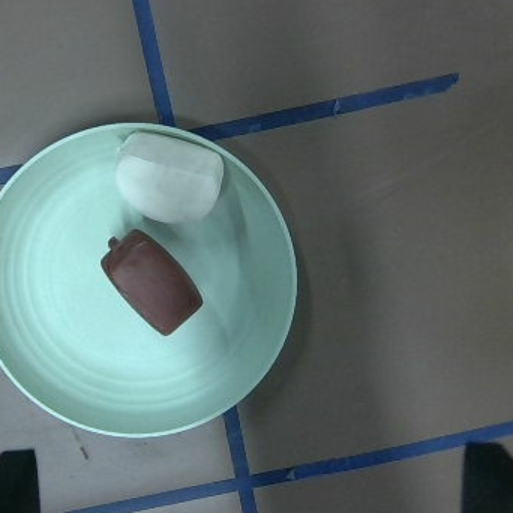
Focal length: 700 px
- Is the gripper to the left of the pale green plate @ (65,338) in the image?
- No
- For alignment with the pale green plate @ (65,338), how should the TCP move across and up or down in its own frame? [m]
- It's 0.098m left and 0.055m down.
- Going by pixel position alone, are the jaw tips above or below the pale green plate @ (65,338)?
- In the 2D image, the jaw tips are below the pale green plate @ (65,338).
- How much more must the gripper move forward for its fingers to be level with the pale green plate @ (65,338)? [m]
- It's 0.291m.
